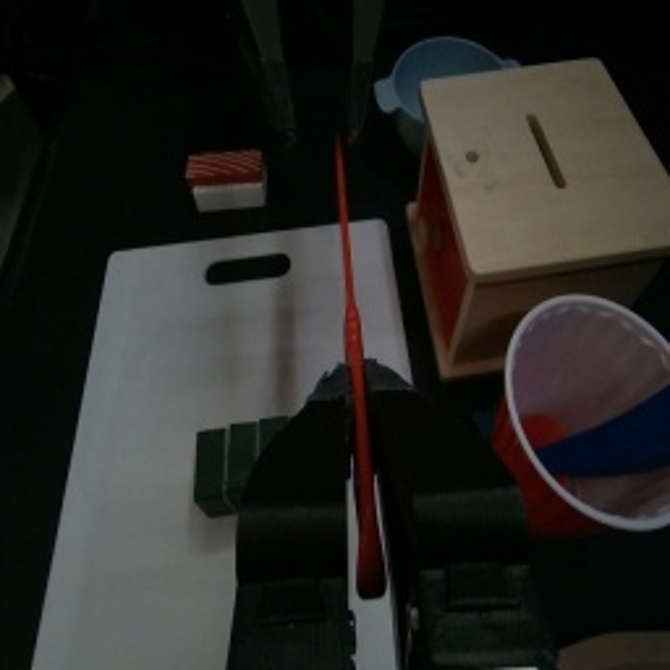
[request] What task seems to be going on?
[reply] A gripper moving a thin red utensil
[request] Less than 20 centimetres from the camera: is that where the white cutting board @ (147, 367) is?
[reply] No.
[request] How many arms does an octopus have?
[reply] Eight
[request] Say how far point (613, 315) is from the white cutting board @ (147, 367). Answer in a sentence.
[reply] That's roughly 34.3 centimetres.
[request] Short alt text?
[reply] Robot gripper holding a red utensil over a tabletop
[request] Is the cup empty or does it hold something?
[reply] It holds something
